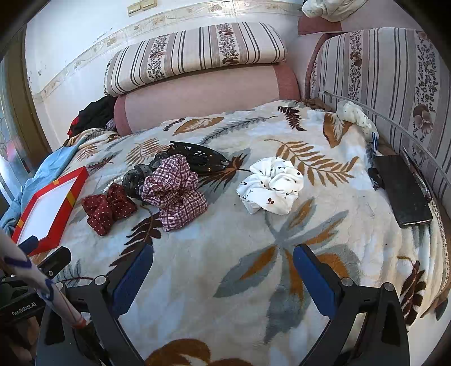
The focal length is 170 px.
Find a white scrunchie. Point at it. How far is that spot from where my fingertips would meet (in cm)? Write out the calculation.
Where the fingertips would meet: pixel (224, 242), depth ≈ 12.9 cm
White scrunchie: pixel (274, 184), depth ≈ 19.5 cm
Ahead = object depth - fingertip depth = 19.5 - 12.9 = 6.6 cm
Right of the fingertips ≈ 6.0 cm
Down from the fingertips ≈ -4.8 cm
Total distance = √(ahead² + right² + down²) = √(6.6² + 6.0² + (-4.8)²) = 10.1 cm
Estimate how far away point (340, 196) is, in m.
0.20
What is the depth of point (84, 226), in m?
0.23
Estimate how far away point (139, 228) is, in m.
0.21
